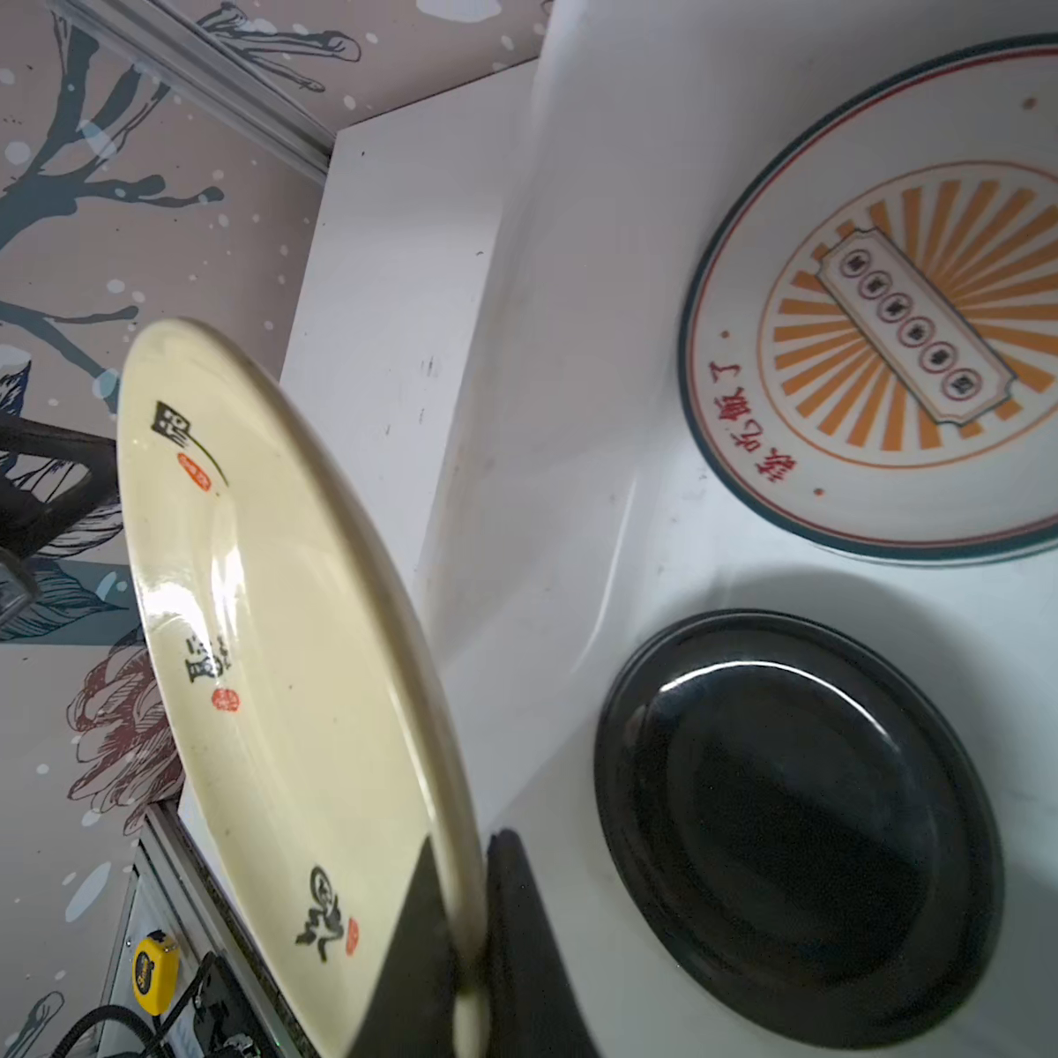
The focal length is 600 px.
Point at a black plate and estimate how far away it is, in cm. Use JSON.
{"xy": [800, 831], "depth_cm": 24.7}
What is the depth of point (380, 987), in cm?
6.5
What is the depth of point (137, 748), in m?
0.684
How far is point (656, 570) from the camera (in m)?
0.309
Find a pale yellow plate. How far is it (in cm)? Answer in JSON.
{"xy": [289, 655], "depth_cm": 14.2}
